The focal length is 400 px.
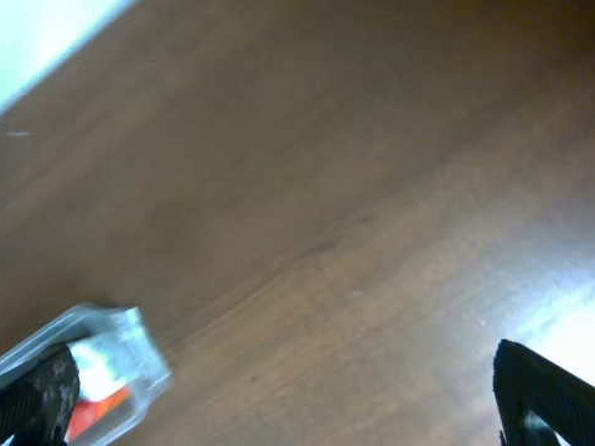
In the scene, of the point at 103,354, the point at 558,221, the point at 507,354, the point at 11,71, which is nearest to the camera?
the point at 507,354

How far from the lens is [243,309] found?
472 millimetres

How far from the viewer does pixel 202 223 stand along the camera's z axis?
486mm

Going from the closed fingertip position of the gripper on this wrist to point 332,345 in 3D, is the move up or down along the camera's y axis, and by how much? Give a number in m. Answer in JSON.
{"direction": "down", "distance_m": 0.103}

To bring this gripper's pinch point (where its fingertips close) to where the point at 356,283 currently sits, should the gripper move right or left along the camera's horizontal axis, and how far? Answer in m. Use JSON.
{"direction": "right", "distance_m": 0.072}

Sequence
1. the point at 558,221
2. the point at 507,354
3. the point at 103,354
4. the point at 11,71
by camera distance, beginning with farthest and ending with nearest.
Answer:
the point at 11,71 > the point at 558,221 > the point at 103,354 > the point at 507,354

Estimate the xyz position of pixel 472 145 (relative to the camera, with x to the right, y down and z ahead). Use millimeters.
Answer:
(194, -86, 459)

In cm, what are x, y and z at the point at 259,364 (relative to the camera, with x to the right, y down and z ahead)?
(-4.4, 16.5, 46.5)

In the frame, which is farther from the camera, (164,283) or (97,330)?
(164,283)

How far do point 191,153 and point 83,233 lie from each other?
177mm

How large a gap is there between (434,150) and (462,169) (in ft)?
0.121

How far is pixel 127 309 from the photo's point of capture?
19.04 inches

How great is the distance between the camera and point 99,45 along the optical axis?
0.525m

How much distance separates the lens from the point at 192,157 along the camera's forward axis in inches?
19.49

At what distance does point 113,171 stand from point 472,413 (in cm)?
50.7

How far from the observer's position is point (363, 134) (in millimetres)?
474

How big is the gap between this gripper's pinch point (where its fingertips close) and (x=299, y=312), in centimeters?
37.6

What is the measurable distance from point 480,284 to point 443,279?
3.9 centimetres

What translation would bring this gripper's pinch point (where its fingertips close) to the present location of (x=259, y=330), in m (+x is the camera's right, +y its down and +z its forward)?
(-0.038, 0.091, 0.373)

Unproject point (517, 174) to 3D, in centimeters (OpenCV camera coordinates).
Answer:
(23.8, -5.3, 45.2)

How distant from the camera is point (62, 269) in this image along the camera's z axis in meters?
0.502

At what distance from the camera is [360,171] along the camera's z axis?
18.52 inches

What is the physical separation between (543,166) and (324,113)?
0.246 meters

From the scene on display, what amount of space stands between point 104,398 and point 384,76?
46.8cm

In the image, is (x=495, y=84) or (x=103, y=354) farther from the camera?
(x=495, y=84)

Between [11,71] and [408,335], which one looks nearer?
[408,335]

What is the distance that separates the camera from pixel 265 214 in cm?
47.8
